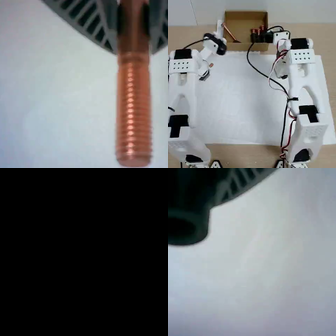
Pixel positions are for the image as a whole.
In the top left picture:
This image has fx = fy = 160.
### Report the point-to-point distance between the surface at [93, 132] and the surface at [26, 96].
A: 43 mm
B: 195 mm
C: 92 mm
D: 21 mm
C

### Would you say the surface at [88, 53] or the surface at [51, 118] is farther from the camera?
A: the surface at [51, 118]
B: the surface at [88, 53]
A

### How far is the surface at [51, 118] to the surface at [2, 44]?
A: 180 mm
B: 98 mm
B

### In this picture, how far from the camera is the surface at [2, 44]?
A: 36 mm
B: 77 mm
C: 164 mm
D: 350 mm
C

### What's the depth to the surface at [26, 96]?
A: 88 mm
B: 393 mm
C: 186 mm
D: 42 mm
C

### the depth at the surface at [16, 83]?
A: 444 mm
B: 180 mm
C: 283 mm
B

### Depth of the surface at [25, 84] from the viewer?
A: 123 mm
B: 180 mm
B

